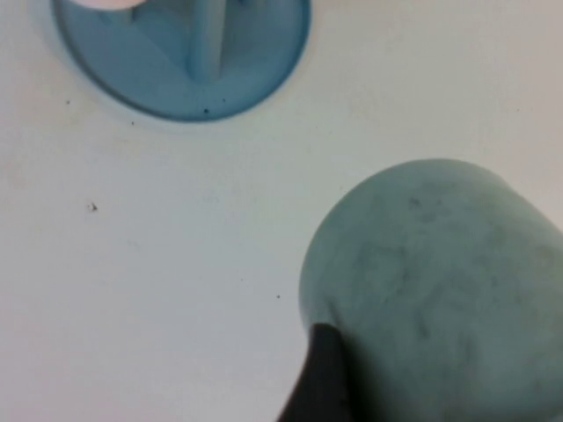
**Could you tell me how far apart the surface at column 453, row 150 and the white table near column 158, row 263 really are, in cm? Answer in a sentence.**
Measured in 3D, the distance from the surface at column 453, row 150 to the white table near column 158, row 263 is 24.7 cm.

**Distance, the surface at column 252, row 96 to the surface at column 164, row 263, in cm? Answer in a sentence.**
The real-world distance between the surface at column 252, row 96 and the surface at column 164, row 263 is approximately 14.2 cm.

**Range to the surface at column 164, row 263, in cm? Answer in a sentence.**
Seen from the camera, the surface at column 164, row 263 lies at a depth of 37.0 cm.

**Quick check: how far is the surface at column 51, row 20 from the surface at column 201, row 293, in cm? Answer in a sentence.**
The Euclidean distance from the surface at column 51, row 20 to the surface at column 201, row 293 measures 22.8 cm.

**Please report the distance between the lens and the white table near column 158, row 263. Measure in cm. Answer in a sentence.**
Along the camera's viewing axis, the white table near column 158, row 263 is 36.9 cm out.

